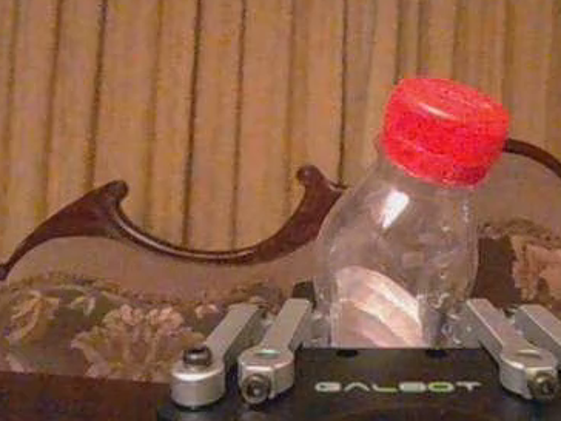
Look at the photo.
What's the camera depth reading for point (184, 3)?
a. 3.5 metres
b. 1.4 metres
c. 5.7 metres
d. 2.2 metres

d

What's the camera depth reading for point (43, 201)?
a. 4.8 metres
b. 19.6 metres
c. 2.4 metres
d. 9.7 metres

c

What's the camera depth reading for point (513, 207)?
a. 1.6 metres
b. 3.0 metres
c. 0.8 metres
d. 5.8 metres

a

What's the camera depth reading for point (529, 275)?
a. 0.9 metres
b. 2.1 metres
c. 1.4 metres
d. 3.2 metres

c

